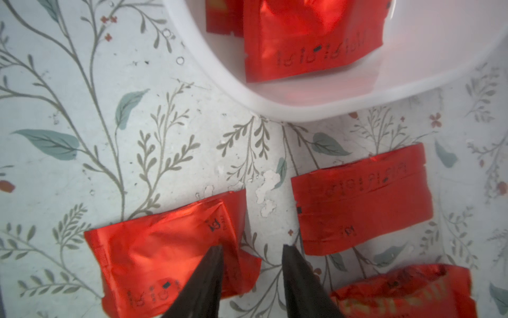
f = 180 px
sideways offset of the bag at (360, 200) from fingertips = 0.072 meters right
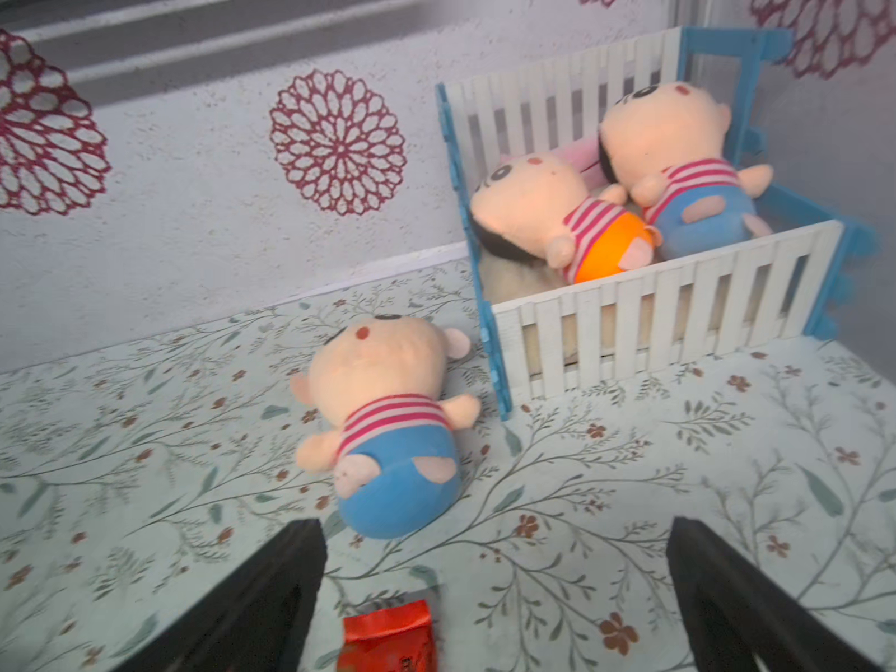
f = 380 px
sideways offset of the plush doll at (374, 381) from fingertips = 0.091 meters left
